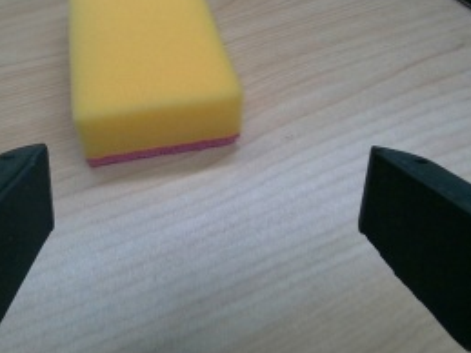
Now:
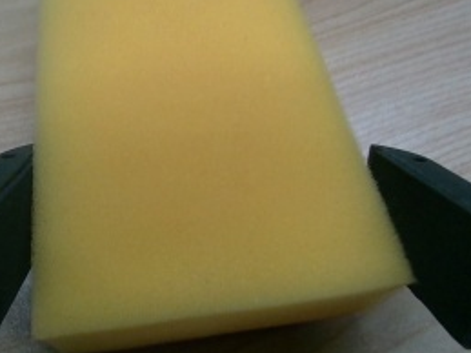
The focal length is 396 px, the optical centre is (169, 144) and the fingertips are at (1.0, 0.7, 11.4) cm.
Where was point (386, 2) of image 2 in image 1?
[273, 2]
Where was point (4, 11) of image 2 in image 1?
[45, 21]
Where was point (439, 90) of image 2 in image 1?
[300, 42]
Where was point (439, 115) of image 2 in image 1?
[299, 54]
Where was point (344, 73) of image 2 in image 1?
[246, 38]
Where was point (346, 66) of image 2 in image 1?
[248, 35]
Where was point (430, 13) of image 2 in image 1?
[298, 6]
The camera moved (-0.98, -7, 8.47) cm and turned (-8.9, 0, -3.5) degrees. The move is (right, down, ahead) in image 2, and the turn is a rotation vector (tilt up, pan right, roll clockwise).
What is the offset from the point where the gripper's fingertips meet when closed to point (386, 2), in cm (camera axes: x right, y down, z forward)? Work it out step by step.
Match in image 1: (273, 2)
Lens distortion: small
Corrected for the turn = (273, 2) rotated by (8.9, 0, 3.5) degrees = (291, -65)
Parallax in x = 291 - 386 = -95 px
Pixels from centre = 291 - 169 = 122 px
Depth = (focal length × move right - pixels from centre × move ahead) / parallax = (396 × (-0.98) - 122 × 8.47) / (-95) = (-388.08 - 1033.34) / (-95) = -1421.42 / (-95) = 15.0 cm
Right of the camera = (x - centre x) × depth / focal length = (386 - 169) × 15.0 / 396 = 8.2 cm
Down from the camera = (y - centre y) × depth / focal length = (2 - 144) × 15.0 / 396 = -5.4 cm
From the fingertips = (right, down, depth) - fingertips = (8.2, -5.4, 15.0) - (1.0, 0.7, 11.4) = (7.2, -6.1, 3.6) cm
Between the fingers? no
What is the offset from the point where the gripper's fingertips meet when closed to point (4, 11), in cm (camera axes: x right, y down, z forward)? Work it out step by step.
Match in image 1: (45, 21)
Lens distortion: small
Corrected for the turn = (45, 21) rotated by (8.9, 0, 3.5) degrees = (47, -59)
Parallax in y = -59 - 11 = -70 px
Pixels from centre = -59 - 144 = -203 px
Depth = (focal length × move down - pixels from centre × move ahead) / parallax = (396 × (-7) - (-203) × 8.47) / (-70) = (-2772 - (-1719.41)) / (-70) = -1052.59 / (-70) = 15.0 cm
Right of the camera = (x - centre x) × depth / focal length = (4 - 169) × 15.0 / 396 = -6.2 cm
Down from the camera = (y - centre y) × depth / focal length = (11 - 144) × 15.0 / 396 = -5.0 cm
From the fingertips = (right, down, depth) - fingertips = (-6.2, -5.0, 15.0) - (1.0, 0.7, 11.4) = (-7.2, -5.7, 3.6) cm
Between the fingers? no
